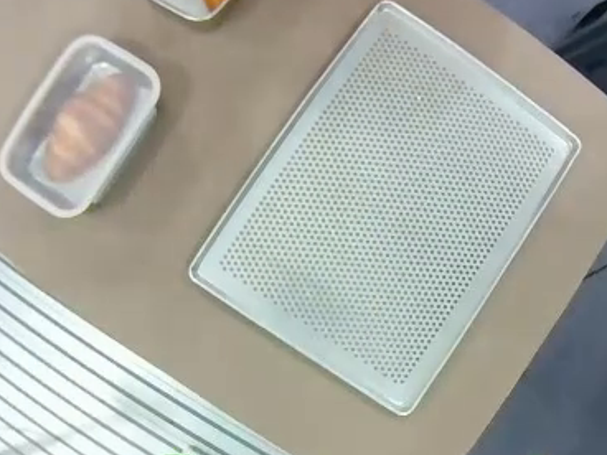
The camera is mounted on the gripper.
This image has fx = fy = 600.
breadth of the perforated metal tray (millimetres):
304
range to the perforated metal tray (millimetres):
685
